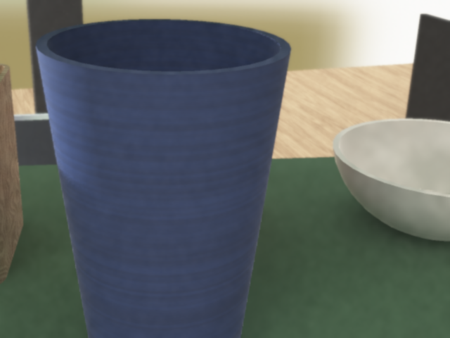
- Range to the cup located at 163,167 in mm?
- 181 mm
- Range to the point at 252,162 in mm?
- 194 mm
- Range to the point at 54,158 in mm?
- 1191 mm
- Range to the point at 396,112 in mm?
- 5016 mm
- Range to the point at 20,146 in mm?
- 1173 mm
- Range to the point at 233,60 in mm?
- 231 mm
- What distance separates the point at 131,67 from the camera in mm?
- 235 mm
